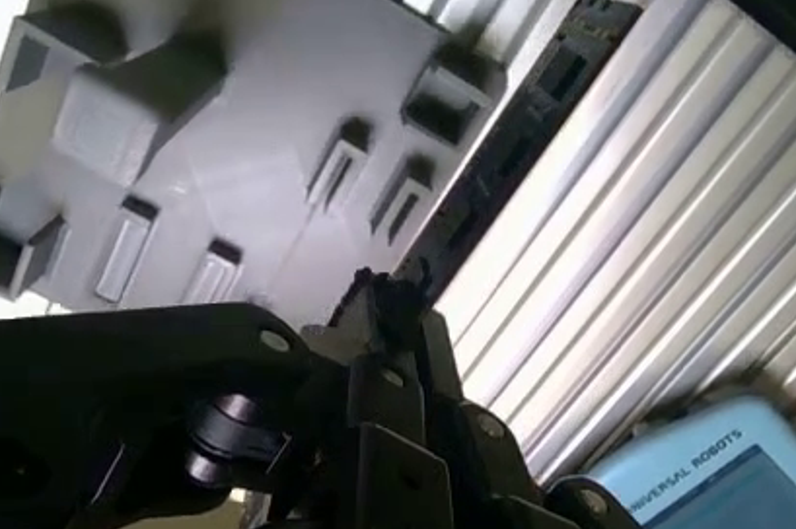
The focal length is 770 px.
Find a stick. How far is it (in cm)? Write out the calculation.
Pixel: (518, 133)
Opposite edges: (426, 264), (613, 1)
Span in pixels = √((613 − 426)² + (264 − 1)²) = 323 px
Actual span ≈ 5.8 cm
Depth = focal length × actual span / span in pixels = 770 × 5.8 / 323 = 13.8 cm
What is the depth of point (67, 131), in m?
0.23
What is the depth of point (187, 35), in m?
0.35
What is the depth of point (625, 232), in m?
0.40
